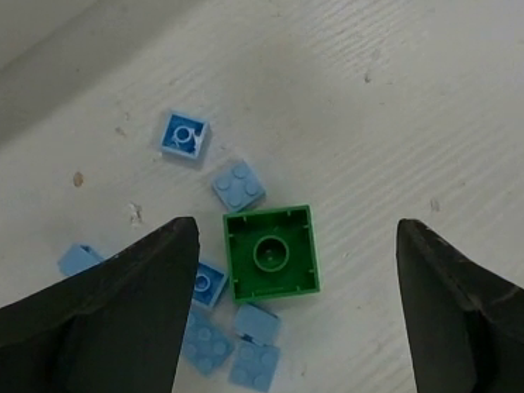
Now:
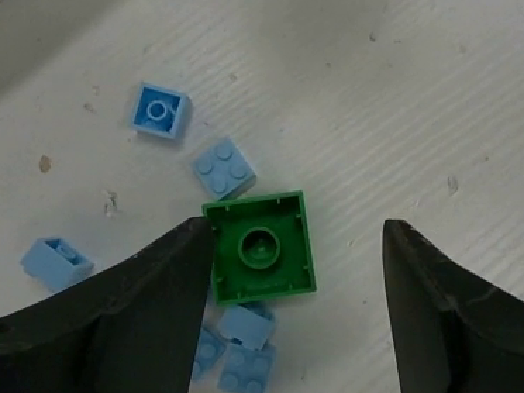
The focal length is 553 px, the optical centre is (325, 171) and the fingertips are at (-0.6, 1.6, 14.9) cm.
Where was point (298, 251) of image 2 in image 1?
[305, 257]
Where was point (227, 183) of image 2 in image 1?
[242, 199]
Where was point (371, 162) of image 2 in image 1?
[365, 184]
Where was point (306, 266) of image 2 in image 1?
[311, 270]
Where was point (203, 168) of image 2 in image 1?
[221, 185]
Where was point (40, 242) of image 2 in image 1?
[75, 247]
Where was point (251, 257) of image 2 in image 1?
[264, 261]
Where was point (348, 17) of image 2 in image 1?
[347, 62]
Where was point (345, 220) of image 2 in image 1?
[343, 234]
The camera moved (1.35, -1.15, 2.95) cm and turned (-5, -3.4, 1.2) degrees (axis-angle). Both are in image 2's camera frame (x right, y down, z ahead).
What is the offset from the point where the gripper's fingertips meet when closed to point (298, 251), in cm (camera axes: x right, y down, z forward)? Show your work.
In image 1: (305, 257)
Lens distortion: small
Corrected for the turn = (305, 257) rotated by (5, 3.4, -1.2) degrees = (339, 208)
Parallax in y = 208 - 251 = -43 px
Pixels from centre = 208 - 171 = 37 px
Depth = (focal length * move down - pixels from centre * move ahead) / parallax = (553 * (-1.15) - 37 * 2.95) / (-43) = (-635.95 - 109.15) / (-43) = -745.1 / (-43) = 17.3 cm
Right of the camera = (x - centre x) * depth / focal length = (298 - 325) * 17.3 / 553 = -0.8 cm
Down from the camera = (y - centre y) * depth / focal length = (251 - 171) * 17.3 / 553 = 2.5 cm
Offset = (right, down, depth) - fingertips = (-0.8, 2.5, 17.3) - (-0.6, 1.6, 14.9) = (-0.2, 0.9, 2.4) cm
Would the fingertips close on that exact spot? no
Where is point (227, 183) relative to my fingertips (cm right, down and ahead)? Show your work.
In image 1: (242, 199)
Lens distortion: small
Corrected for the turn = (242, 199) rotated by (5, 3.4, -1.2) degrees = (275, 152)
Parallax in x = 275 - 227 = 48 px
Pixels from centre = 275 - 325 = -50 px
Depth = (focal length * move right - pixels from centre * move ahead) / parallax = (553 * 1.35 - (-50) * 2.95) / 48 = (746.55 - (-147.5)) / 48 = 894.05 / 48 = 18.6 cm
Right of the camera = (x - centre x) * depth / focal length = (227 - 325) * 18.6 / 553 = -3.3 cm
Down from the camera = (y - centre y) * depth / focal length = (183 - 171) * 18.6 / 553 = 0.4 cm
Offset = (right, down, depth) - fingertips = (-3.3, 0.4, 18.6) - (-0.6, 1.6, 14.9) = (-2.7, -1.2, 3.7) cm
Would the fingertips close on that exact spot? no
